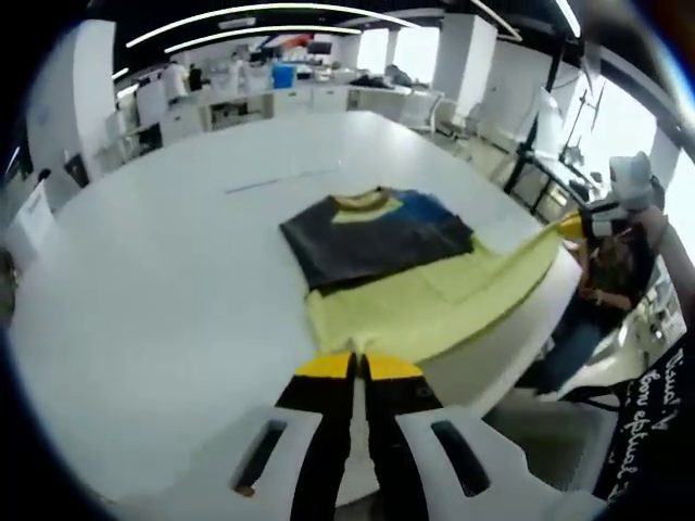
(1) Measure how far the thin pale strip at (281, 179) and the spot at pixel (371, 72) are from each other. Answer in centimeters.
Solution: 638.2 cm
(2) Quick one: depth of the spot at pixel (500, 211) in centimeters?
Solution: 51.0 cm
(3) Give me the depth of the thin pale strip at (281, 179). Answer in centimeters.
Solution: 48.5 cm
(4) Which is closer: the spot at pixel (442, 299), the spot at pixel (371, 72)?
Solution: the spot at pixel (442, 299)
